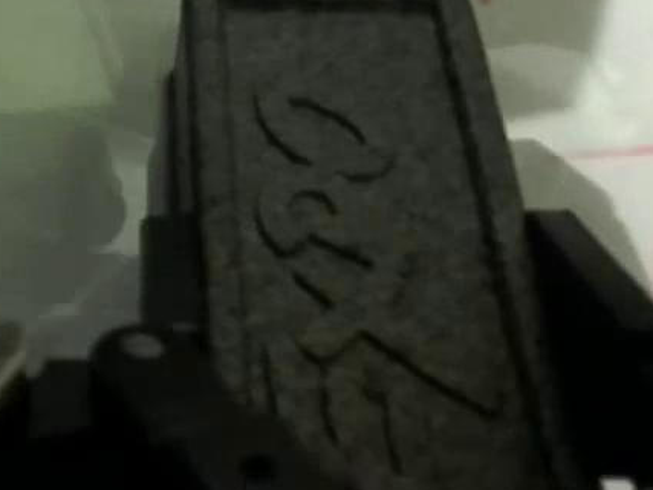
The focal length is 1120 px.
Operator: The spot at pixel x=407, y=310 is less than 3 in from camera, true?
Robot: No.
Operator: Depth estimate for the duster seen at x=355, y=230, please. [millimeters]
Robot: 159 mm.
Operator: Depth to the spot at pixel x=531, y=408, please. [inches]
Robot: 5.8 in.
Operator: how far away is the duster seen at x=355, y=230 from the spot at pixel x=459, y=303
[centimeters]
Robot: 1.7 cm.
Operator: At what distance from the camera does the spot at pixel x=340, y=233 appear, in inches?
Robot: 6.2 in.
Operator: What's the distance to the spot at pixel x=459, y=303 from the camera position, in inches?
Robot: 6.1 in.
